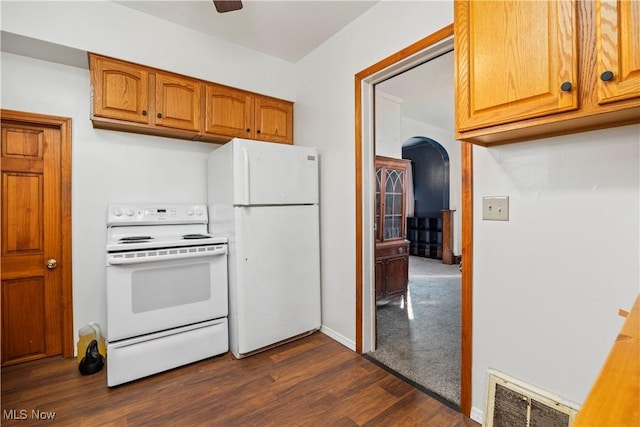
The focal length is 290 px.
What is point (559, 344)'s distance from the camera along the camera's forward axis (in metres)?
1.38

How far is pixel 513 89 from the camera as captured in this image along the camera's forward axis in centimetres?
120

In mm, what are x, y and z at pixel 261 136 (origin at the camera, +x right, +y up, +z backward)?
(-584, 769, -2926)

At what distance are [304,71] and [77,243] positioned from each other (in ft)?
8.44

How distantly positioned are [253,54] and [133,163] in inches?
60.7

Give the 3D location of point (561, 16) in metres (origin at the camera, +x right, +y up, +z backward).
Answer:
(0.88, 0.72, -1.06)

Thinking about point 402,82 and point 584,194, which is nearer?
point 584,194

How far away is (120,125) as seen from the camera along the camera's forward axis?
2.31 meters

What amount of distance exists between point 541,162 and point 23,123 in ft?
11.3

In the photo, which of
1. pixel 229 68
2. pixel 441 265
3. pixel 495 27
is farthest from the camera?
pixel 441 265

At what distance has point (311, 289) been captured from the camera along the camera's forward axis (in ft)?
8.94

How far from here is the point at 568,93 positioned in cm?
105

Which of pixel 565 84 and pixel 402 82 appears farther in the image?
pixel 402 82

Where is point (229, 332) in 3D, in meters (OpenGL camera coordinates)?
(-0.75, -0.99, -2.44)

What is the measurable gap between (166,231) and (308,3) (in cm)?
222

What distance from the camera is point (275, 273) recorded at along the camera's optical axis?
250 centimetres

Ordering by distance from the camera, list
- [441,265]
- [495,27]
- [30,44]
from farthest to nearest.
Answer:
[441,265] > [30,44] > [495,27]

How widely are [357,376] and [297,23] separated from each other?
2847 millimetres

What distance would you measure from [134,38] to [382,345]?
3241 millimetres

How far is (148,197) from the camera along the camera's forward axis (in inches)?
103

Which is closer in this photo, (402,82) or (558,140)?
(558,140)

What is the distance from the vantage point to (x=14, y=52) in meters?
2.14

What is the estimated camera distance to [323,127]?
2785 millimetres
